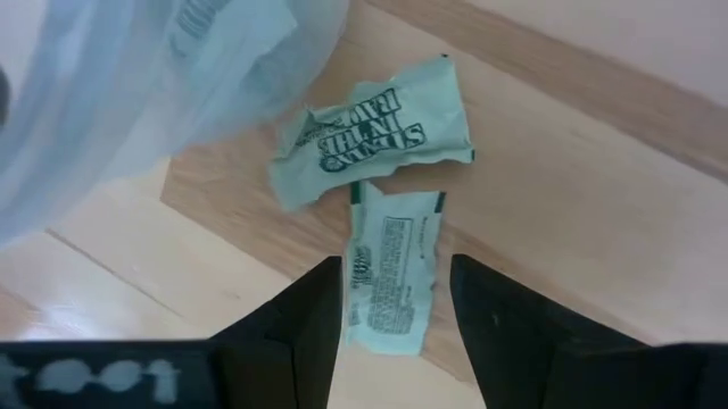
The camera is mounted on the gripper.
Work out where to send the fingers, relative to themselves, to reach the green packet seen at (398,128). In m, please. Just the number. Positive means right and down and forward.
[-0.001, -0.041, +0.011]
